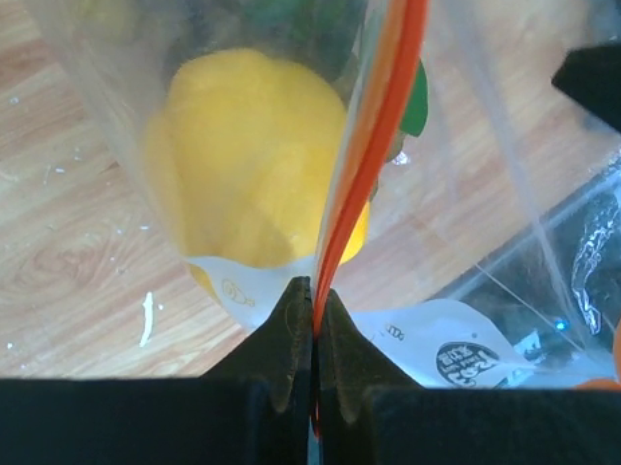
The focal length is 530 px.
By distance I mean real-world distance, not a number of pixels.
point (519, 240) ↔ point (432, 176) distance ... 5 in
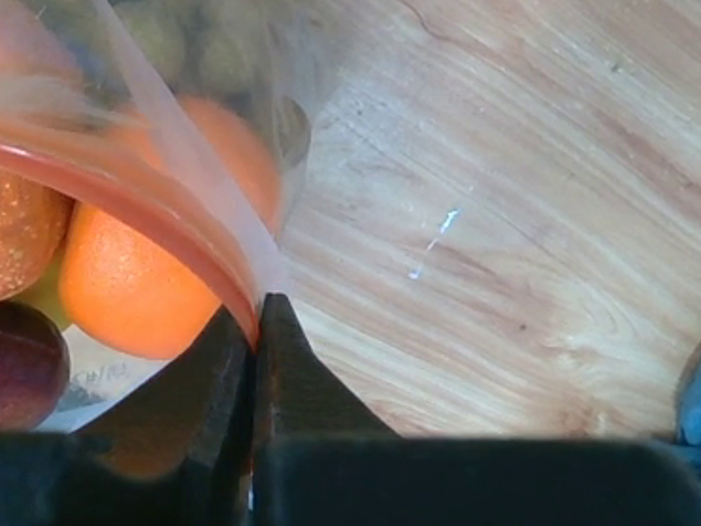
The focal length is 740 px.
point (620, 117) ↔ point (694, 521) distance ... 14 in
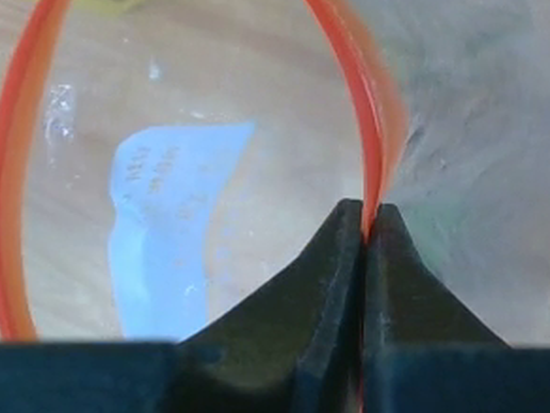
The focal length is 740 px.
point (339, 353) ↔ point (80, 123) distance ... 17 in
